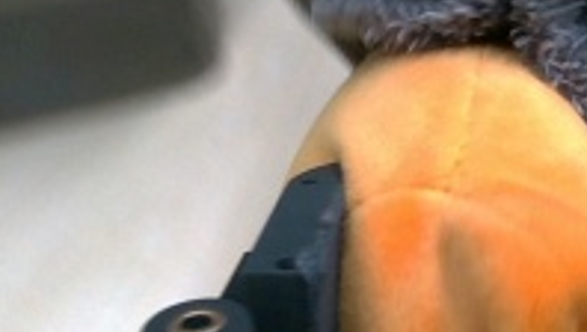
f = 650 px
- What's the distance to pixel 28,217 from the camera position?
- approximately 26.8 cm
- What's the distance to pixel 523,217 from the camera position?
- approximately 7.5 cm
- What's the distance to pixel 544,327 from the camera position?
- approximately 6.8 cm
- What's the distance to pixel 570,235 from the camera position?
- approximately 7.3 cm
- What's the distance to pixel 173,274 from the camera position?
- approximately 23.8 cm
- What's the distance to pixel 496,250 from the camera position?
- approximately 7.2 cm
